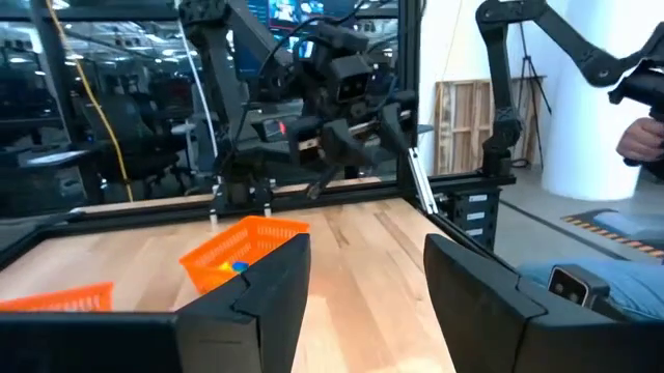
> Depth reading at point (186,20)? Roughly is fine.
About 601 mm.
> How far is point (286,328) from where the picture was taken? Roughly is fine.
About 77 mm.
> Check: point (61,179) nearer than 3100 mm to camera? (Y/N)
Y.
> Point (244,271) is how far from the camera? Roughly is fine.
About 76 mm.
